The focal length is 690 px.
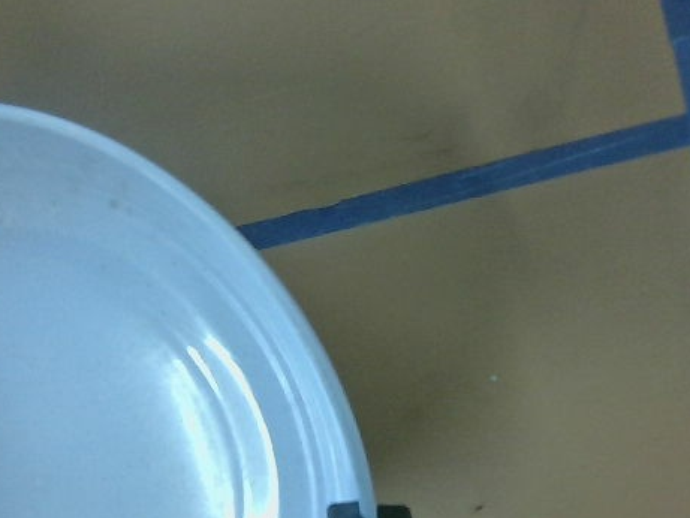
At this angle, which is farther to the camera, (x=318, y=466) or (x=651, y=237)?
(x=651, y=237)

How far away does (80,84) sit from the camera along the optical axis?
0.242m

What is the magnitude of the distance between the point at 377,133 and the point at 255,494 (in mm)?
119

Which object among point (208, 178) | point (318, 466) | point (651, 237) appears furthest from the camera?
point (208, 178)

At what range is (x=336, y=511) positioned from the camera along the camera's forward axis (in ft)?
0.493

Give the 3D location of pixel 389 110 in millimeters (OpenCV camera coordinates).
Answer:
(14, -48, 227)

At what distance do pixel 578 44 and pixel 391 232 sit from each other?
0.265 feet

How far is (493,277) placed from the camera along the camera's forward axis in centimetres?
22.6

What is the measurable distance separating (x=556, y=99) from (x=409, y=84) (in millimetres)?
46

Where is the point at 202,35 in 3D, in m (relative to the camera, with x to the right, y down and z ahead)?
(-0.048, -0.075, 0.235)

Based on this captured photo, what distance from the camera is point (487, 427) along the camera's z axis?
23.1 cm

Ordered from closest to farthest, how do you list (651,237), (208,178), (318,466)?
(318,466) → (651,237) → (208,178)

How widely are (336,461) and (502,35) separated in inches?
5.51

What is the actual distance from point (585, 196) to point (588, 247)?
0.052ft

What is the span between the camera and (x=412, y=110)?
0.226 m

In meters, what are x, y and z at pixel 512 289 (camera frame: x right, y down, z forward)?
(0.054, 0.010, 0.225)

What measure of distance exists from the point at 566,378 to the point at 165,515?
0.133 meters

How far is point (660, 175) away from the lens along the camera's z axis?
21.5cm

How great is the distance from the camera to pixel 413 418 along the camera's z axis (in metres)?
0.234

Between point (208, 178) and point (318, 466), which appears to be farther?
point (208, 178)

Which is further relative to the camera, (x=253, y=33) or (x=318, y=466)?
(x=253, y=33)

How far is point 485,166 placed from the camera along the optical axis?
22.4 centimetres

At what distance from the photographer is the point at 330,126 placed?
0.756 ft
